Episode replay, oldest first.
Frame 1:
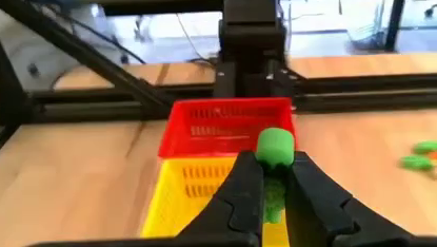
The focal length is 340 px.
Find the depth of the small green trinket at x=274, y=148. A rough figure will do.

Maybe 0.10 m.

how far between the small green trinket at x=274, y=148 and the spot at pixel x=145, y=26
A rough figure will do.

Looks like 3.04 m.

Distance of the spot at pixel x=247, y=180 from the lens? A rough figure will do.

Estimated at 0.08 m.

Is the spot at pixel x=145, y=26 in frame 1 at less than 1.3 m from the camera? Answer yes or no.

no

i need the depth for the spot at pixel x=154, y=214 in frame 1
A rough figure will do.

Depth: 0.32 m.

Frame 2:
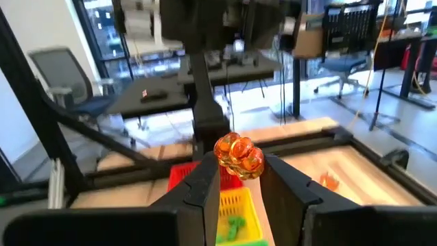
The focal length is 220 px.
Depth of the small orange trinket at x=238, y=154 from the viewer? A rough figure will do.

0.09 m or so.

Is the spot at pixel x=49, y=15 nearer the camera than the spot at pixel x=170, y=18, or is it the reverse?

The spot at pixel x=170, y=18 is closest.

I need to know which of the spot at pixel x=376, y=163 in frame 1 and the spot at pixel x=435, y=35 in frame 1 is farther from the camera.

I think the spot at pixel x=435, y=35 in frame 1.

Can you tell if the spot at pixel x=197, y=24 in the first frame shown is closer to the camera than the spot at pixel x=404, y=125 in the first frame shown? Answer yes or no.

no

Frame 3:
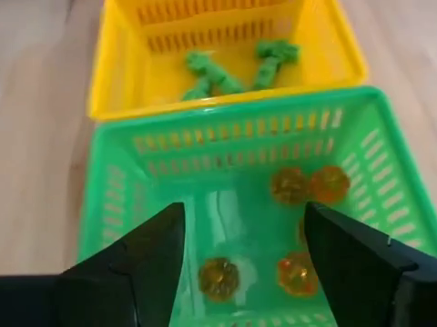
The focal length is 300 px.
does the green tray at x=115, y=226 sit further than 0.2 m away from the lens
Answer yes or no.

no

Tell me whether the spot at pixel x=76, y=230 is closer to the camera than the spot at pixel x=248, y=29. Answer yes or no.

yes

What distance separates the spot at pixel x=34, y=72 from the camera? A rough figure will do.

Somewhere near 0.27 m.

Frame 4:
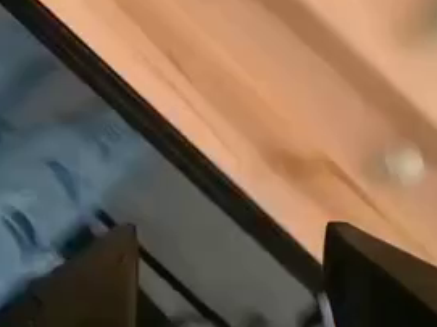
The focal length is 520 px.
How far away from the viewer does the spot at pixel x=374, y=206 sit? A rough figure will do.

Estimated at 0.22 m.

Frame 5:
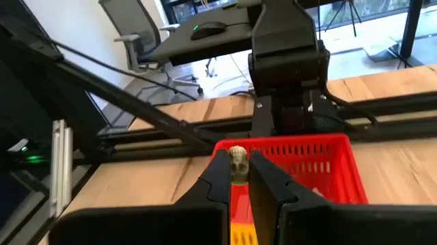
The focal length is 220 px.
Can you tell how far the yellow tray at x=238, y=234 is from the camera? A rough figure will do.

About 0.19 m from the camera.

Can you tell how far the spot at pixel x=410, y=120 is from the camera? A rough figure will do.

0.28 m from the camera.

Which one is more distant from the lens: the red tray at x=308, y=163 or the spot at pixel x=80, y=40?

That's the spot at pixel x=80, y=40.

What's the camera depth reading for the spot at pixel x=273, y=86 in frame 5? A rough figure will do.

It's about 0.25 m away.

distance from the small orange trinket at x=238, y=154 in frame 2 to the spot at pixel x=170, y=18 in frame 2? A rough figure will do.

Just about 0.15 m.

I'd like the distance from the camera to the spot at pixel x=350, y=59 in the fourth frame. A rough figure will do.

Somewhere near 0.19 m.

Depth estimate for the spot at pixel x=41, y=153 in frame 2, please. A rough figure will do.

Depth: 2.66 m.

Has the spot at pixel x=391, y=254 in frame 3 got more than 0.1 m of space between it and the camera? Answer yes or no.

no

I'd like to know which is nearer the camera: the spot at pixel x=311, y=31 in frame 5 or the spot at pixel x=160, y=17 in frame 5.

That's the spot at pixel x=311, y=31 in frame 5.

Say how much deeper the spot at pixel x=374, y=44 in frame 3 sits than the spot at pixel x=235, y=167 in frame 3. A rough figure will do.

Close to 0.04 m.

